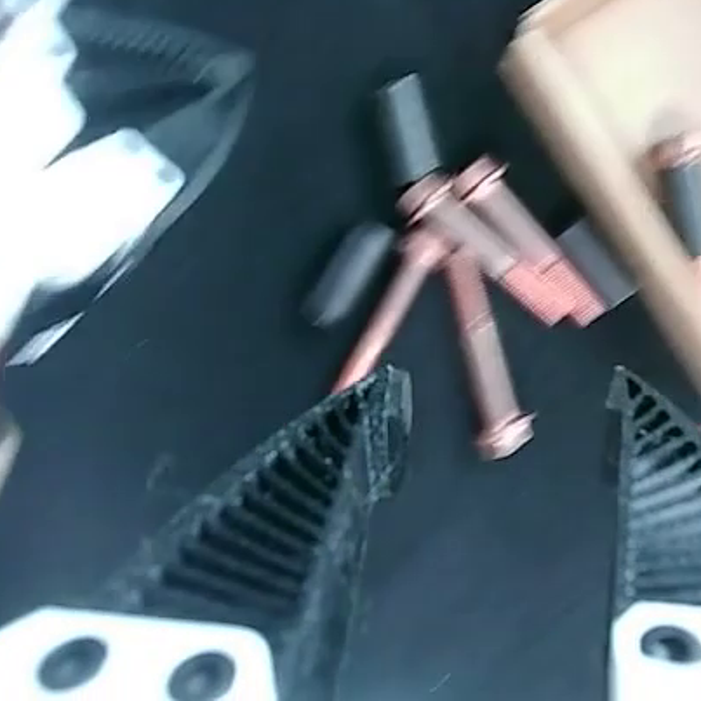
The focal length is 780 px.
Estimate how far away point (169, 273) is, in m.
0.284
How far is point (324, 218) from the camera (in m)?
0.291
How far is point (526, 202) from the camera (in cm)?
29.9
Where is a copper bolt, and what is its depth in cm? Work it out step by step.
Position in the image: (507, 427)
Edge pixels: (473, 259), (508, 454)
Apparent size = √((508 - 473)² + (454 - 259)²) = 198 px
Real size ≈ 7.5 cm
Distance = focal length · real size / apparent size = 780 · 7.5 / 198 = 29.5 cm
